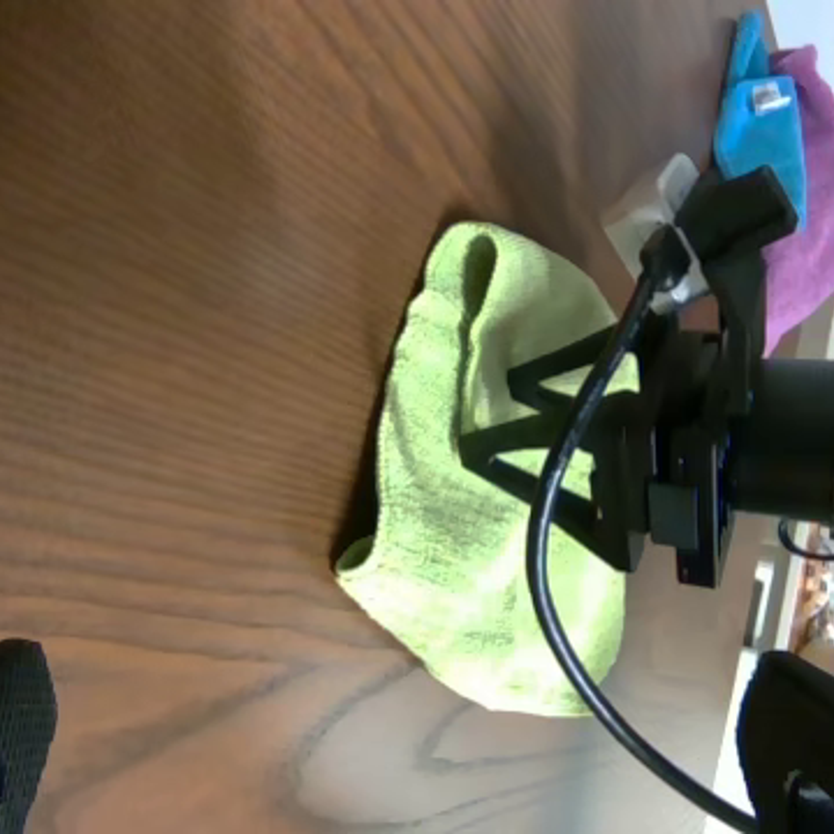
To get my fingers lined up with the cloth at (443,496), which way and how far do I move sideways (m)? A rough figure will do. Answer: 0.02 metres right.
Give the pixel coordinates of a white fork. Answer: Not visible.
